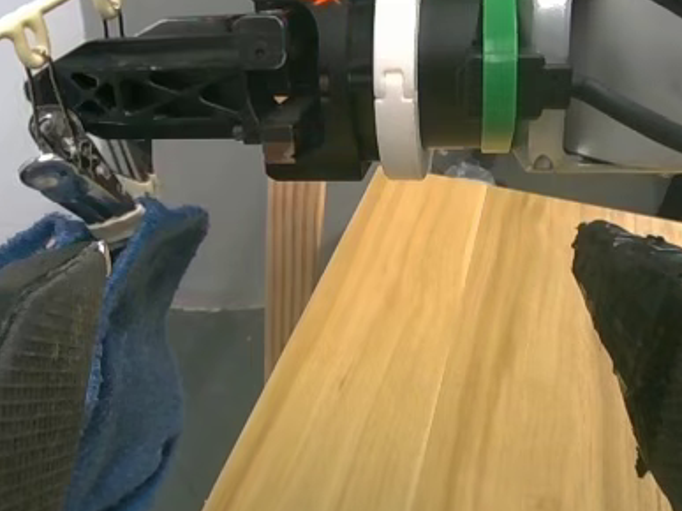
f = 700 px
Q1. What depth would a depth sensor at the camera report for pixel x=635, y=323?
A1. 3.6 in

Q2. Please report the distance between the lens and pixel x=531, y=76.
A2. 6.5 in

Q3. I'd like the distance from the camera to pixel x=73, y=259.
A3. 3.5 in

Q4. Pixel x=44, y=400 is it farther from camera than pixel x=439, y=90? Answer yes or no.
A4. no

Q5. Less than 3.8 in between the lens and pixel x=13, y=326? Answer yes or no.
A5. yes

